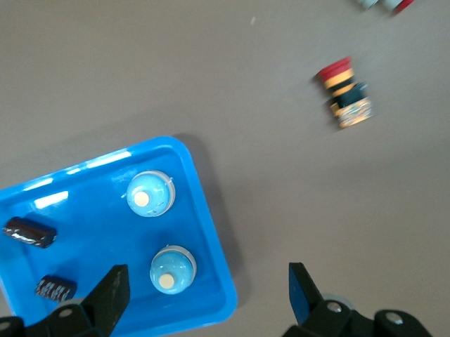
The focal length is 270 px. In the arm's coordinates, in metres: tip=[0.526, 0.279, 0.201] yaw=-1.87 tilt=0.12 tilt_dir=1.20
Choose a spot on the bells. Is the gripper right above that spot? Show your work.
Bells: pixel (148, 194)
Where the gripper would land: (236, 196)
Error right in the image ≈ -0.107 m
Error up in the image ≈ 0.011 m
Image right, in the arm's axes = (cos(yaw), sin(yaw)) = (cos(-1.87), sin(-1.87)) = (-0.295, -0.956)
Image up, in the arm's axes = (-sin(yaw), cos(yaw)) = (0.956, -0.295)
Move = error right * image right + error up * image up = -0.107 * (-0.295, -0.956) + 0.011 * (0.956, -0.295) = (0.042, 0.099) m
Target = tip + move = (0.526, 0.279) + (0.042, 0.099) = (0.568, 0.378) m
Length of the move = sqrt(0.042^2 + 0.099^2) = 0.108 m
Lined up (within 0.02 m)? 0.108 >= 0.02, so no
